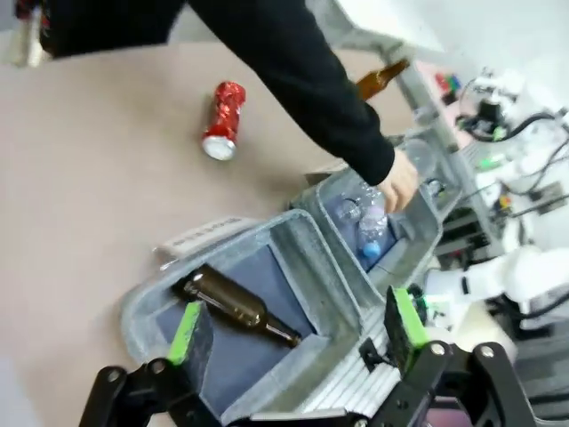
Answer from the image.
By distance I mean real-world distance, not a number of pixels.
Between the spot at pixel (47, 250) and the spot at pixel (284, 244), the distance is thirty-four centimetres.
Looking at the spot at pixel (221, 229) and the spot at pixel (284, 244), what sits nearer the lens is the spot at pixel (221, 229).
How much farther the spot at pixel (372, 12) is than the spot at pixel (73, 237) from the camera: eighty-seven centimetres.
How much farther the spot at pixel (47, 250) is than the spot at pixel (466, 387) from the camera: twenty-one centimetres.
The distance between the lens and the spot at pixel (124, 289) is thirty-five centimetres.
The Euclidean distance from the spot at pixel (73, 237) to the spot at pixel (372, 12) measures one hundred forty-four centimetres.
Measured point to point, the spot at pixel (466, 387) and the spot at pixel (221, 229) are thirty-five centimetres apart.
